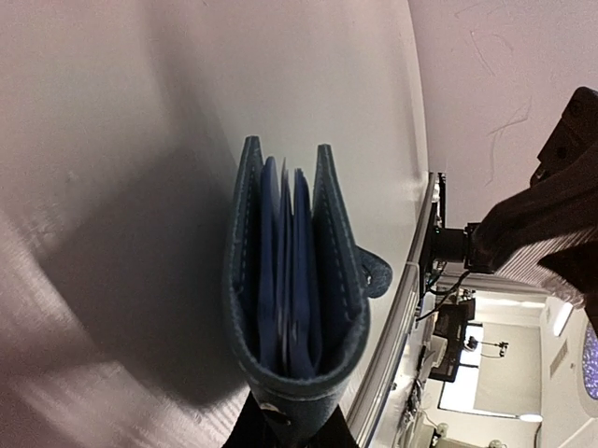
Q1. If I'm looking through this camera, how far away is point (225, 115), in mm?
A1. 107 mm.

Q2. Find the depth of point (125, 152). (Unit: mm)
A2. 75 mm.

Q3. what is distance of point (518, 421) to the camera
(Unit: mm)
A3. 2950 mm.

Q4. Estimate, in the real 3D scene, the distance from point (322, 432) to point (225, 115). (Unit: mm)
A4. 101 mm.

Q5. Give me the depth of point (362, 87). (Unit: mm)
A5. 230 mm.

Q6. I'm trying to tell which is farther from the camera, point (242, 214) or point (391, 318).
A6. Point (391, 318).

